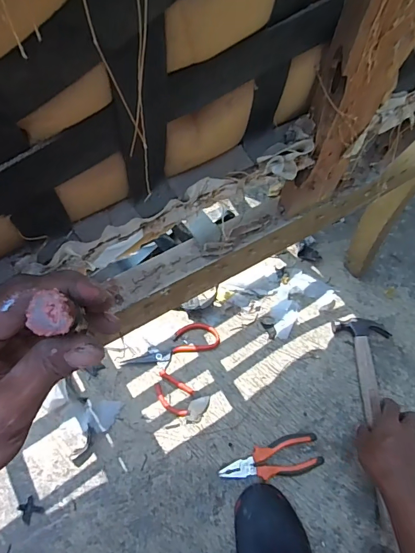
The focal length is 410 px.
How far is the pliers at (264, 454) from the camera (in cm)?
63.1
